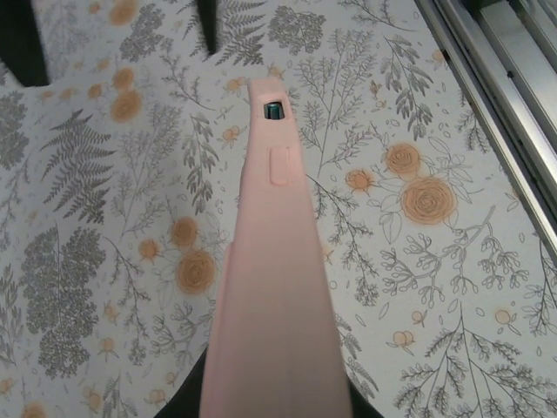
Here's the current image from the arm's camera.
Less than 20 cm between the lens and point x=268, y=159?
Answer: yes
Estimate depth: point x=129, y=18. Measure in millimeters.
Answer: about 461 mm
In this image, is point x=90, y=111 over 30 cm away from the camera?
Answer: yes
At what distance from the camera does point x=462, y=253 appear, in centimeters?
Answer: about 28.4 cm
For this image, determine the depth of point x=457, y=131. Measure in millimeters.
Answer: about 313 mm
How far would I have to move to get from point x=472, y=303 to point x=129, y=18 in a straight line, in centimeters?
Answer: about 48.4 cm
